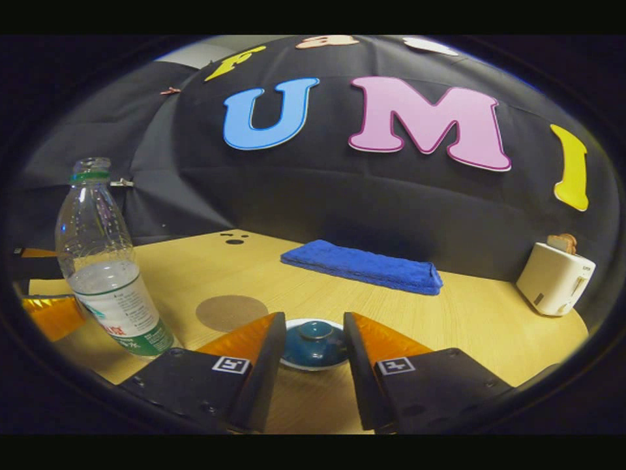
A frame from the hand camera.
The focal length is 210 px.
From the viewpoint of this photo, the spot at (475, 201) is 0.37 meters away.
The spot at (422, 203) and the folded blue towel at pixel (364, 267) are 0.22 meters apart.
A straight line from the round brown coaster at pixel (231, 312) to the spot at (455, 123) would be 0.63 meters long.
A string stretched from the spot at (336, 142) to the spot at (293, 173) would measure 0.16 meters.
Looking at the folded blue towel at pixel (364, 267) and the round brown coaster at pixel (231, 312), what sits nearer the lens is the round brown coaster.
